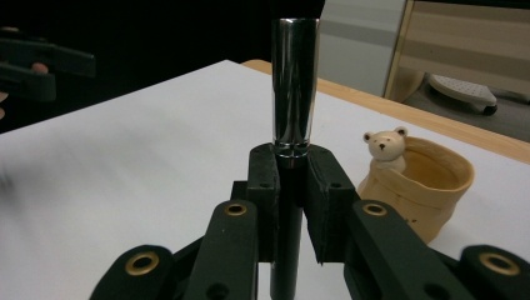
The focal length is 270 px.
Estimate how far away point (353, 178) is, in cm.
32.6
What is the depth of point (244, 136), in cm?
40.4
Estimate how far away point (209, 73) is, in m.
0.611
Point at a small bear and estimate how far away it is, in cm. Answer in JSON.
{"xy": [385, 141], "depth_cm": 21.7}
